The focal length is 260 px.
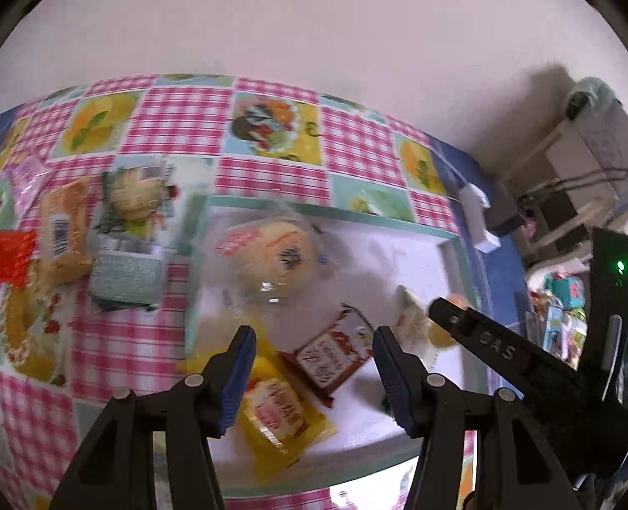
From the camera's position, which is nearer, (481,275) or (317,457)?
(317,457)

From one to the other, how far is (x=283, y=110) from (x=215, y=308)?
260 mm

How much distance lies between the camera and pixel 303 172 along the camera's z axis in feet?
0.905

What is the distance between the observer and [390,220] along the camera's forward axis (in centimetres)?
25.0

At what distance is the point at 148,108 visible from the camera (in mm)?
233

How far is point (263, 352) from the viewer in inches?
5.91

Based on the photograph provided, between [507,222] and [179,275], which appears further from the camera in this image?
[507,222]

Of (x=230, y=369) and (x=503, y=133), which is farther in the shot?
(x=503, y=133)

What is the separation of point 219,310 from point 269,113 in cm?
24.7

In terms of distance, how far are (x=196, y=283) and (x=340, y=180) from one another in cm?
19.8

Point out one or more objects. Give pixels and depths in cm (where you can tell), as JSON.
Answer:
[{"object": "brown packet", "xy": [328, 361], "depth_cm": 17.2}, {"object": "yellow packet", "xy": [278, 417], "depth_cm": 12.9}, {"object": "orange packet", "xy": [64, 230]}, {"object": "wrapped bun", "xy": [272, 253], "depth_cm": 17.0}, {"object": "red wrapper", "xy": [6, 257]}, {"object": "teal packet", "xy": [126, 276], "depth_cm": 14.6}]

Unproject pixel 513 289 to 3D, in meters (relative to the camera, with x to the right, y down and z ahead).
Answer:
(0.355, 0.058, 0.351)

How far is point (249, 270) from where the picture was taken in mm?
161

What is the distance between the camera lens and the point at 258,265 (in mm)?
164

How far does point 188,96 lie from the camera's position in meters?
0.256

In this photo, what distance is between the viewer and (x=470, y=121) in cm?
39.9

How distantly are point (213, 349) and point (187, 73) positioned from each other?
36.9cm

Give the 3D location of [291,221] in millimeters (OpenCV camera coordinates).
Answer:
(-16, -24, 185)
